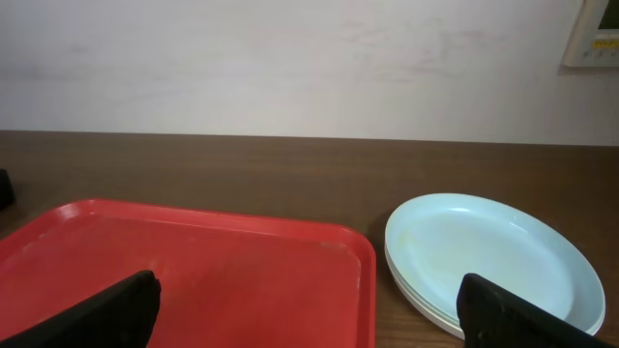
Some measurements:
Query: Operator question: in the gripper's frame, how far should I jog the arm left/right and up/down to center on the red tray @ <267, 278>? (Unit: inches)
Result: left: 1.6, down: 6.1
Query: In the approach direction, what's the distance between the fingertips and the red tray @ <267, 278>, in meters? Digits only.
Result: 0.169
